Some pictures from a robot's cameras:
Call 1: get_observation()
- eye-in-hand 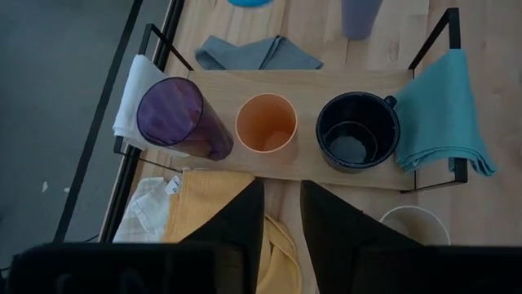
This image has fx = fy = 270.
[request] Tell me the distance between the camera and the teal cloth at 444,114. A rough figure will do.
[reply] 0.28m
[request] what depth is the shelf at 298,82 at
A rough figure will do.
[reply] 0.47m
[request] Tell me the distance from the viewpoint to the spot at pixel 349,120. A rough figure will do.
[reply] 0.38m
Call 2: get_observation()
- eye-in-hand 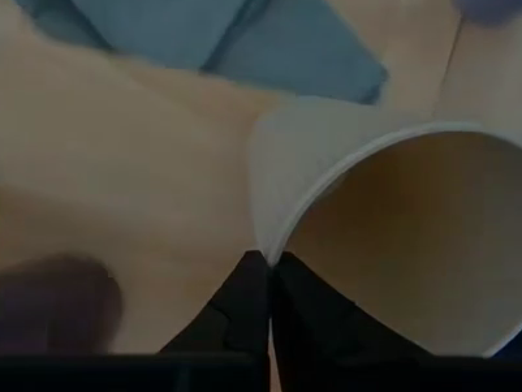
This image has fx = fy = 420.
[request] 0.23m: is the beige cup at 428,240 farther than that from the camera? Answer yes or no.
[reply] no
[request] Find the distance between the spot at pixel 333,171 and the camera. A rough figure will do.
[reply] 0.09m
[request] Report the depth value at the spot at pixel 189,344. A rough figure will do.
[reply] 0.06m
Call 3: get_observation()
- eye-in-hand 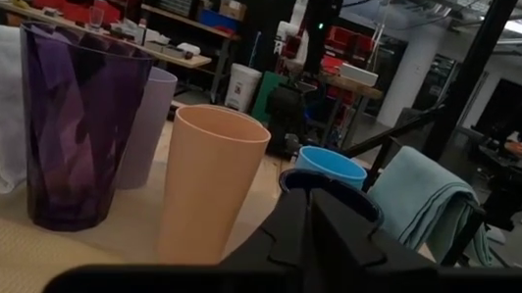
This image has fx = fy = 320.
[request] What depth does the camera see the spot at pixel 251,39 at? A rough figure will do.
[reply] 5.81m
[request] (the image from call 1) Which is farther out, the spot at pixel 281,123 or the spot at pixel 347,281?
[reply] the spot at pixel 281,123
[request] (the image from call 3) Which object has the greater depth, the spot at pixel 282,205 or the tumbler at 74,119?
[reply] the tumbler at 74,119
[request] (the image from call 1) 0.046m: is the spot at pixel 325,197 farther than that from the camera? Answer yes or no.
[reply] yes
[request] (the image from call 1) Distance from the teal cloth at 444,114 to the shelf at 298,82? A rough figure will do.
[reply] 0.24m
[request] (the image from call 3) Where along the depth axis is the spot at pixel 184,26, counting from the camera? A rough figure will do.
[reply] 5.67m
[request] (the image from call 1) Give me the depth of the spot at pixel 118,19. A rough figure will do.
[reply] 1.82m
